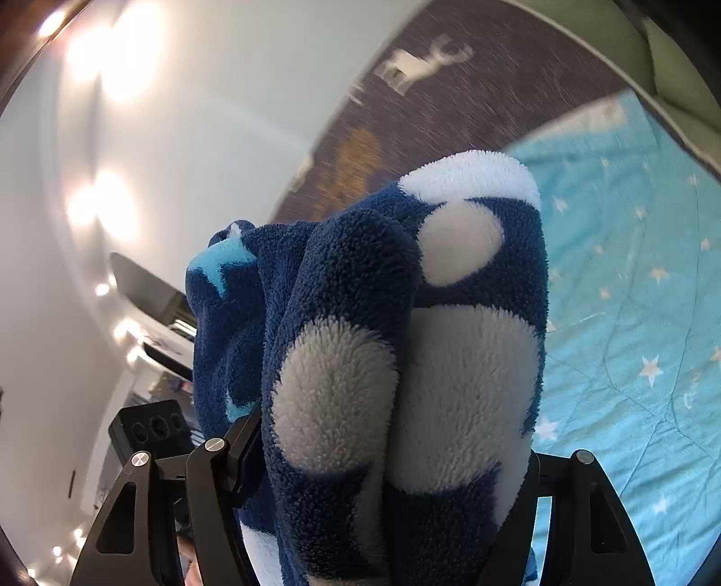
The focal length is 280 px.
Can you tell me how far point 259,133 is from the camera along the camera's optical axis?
86.9 cm

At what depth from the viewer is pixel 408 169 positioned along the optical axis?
0.59 meters

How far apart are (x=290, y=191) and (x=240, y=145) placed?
0.32 metres

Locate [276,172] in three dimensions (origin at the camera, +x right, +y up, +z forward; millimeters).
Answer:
(-350, 582, 994)

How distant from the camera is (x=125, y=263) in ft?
6.74

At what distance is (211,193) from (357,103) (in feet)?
2.71

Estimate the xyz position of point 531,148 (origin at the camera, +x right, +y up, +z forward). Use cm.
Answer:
(29.1, 28.8, 35.4)

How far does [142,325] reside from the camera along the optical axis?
8.519 feet

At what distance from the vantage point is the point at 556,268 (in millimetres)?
337

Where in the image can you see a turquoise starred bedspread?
(631, 315)

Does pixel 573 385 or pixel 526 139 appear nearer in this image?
pixel 573 385

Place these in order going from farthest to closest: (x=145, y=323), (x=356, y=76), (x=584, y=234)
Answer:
(x=145, y=323)
(x=356, y=76)
(x=584, y=234)

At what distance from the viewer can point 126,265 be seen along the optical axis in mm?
2109

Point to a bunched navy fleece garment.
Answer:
(405,360)

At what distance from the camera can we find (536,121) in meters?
0.35

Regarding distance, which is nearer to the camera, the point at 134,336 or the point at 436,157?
the point at 436,157

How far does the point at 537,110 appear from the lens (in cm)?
34.1

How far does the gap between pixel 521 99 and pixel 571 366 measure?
0.50 meters

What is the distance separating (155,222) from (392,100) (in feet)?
4.88
